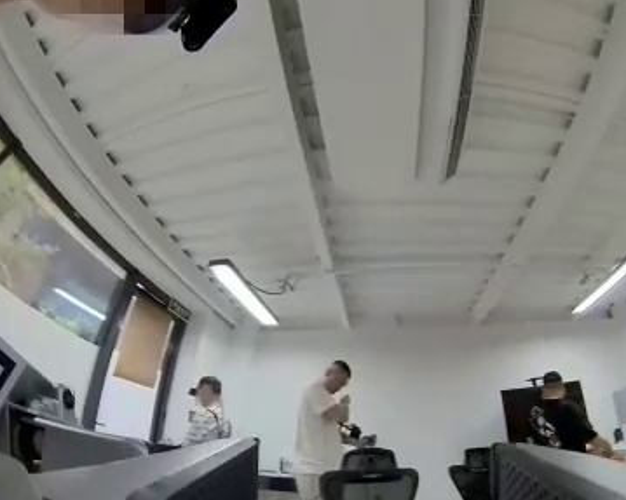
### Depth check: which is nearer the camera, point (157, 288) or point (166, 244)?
point (166, 244)

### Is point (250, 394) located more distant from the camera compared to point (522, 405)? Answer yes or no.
yes

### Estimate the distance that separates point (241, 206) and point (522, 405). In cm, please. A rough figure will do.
356 cm

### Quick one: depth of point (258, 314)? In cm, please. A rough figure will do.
290 cm

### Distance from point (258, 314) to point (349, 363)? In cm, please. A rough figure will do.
139 cm

